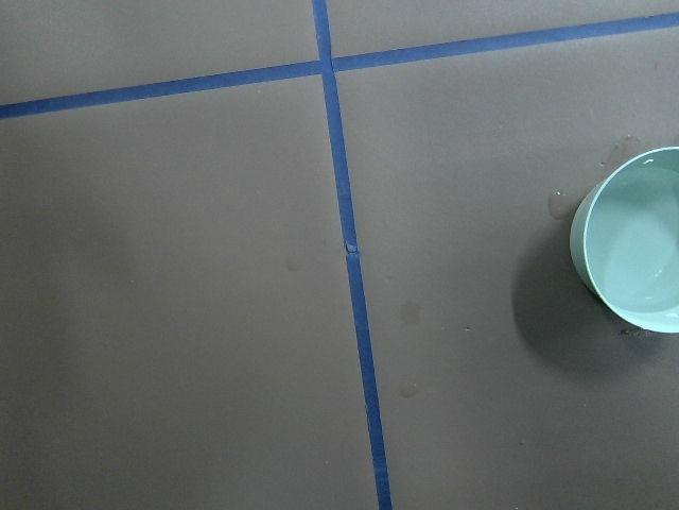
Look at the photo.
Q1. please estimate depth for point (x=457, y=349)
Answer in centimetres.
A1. 36.2 cm

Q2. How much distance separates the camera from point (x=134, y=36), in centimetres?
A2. 35.4 cm

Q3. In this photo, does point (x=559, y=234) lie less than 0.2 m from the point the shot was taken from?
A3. No

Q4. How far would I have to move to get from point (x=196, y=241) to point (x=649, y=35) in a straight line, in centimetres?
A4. 36.0 cm

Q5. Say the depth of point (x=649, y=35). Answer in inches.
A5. 13.9 in

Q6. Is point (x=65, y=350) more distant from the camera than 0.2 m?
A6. Yes

